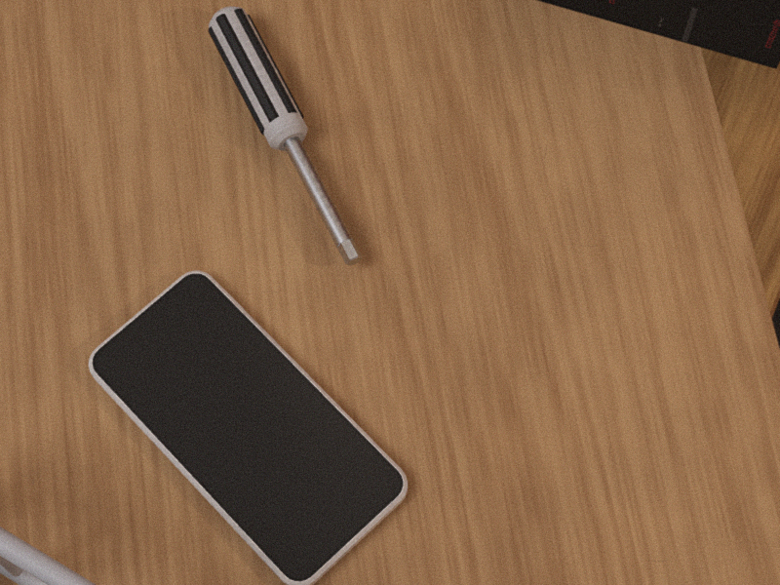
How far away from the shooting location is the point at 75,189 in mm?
770

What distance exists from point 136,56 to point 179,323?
0.492 feet

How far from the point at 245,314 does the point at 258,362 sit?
0.03 meters

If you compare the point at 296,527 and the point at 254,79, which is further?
the point at 254,79

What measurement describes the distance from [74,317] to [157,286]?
41mm

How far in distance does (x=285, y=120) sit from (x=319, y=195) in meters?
0.04

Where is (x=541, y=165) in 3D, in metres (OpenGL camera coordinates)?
(0.074, 0.062, -0.774)

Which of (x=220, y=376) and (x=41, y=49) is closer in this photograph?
(x=220, y=376)

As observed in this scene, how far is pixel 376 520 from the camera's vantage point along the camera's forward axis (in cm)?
70.1

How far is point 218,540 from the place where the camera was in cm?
70.6

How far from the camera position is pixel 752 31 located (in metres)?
0.77

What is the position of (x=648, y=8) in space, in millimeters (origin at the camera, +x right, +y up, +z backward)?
(127, 140, -781)

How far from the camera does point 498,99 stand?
787mm

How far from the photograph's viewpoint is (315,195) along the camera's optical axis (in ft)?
2.47

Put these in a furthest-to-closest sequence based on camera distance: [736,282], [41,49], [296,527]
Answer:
[41,49]
[736,282]
[296,527]

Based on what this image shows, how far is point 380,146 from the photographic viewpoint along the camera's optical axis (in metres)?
0.78

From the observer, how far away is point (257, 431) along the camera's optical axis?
71.6cm
